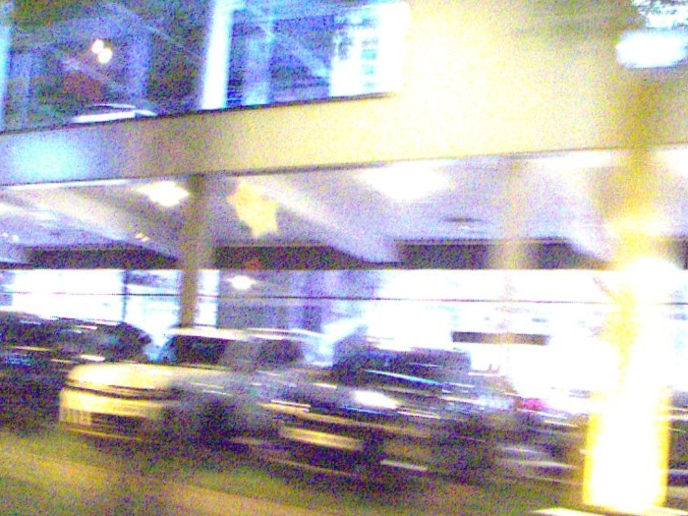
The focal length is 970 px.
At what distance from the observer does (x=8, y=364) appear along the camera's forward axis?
12.5 m

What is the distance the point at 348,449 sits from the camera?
962 cm

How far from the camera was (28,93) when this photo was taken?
216 inches

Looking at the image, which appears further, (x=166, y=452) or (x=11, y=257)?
(x=11, y=257)

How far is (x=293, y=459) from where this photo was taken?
32.8 feet

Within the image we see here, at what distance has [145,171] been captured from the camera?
18012 mm

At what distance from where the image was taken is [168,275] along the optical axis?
419 centimetres

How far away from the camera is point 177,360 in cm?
421

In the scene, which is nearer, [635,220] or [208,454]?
[635,220]

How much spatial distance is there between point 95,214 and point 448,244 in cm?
874

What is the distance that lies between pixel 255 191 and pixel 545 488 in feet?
27.8

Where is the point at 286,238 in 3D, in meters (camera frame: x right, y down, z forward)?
(-1.52, -0.47, 26.27)

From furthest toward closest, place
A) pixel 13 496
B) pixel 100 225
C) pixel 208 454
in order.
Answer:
pixel 100 225 → pixel 208 454 → pixel 13 496

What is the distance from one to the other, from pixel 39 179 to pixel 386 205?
7112 millimetres

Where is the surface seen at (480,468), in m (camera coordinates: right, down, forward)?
(1.77, 2.62, 12.36)

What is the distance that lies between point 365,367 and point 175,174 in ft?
23.4

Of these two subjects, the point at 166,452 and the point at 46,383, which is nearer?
the point at 166,452

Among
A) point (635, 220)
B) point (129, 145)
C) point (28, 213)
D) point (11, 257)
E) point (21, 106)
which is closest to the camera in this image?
point (21, 106)

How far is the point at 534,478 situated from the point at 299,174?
21.1ft

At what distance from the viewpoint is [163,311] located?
419 centimetres

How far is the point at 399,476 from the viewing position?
962 cm

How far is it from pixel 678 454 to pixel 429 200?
326 inches

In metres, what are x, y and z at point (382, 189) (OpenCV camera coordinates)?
(0.78, -1.29, 19.77)
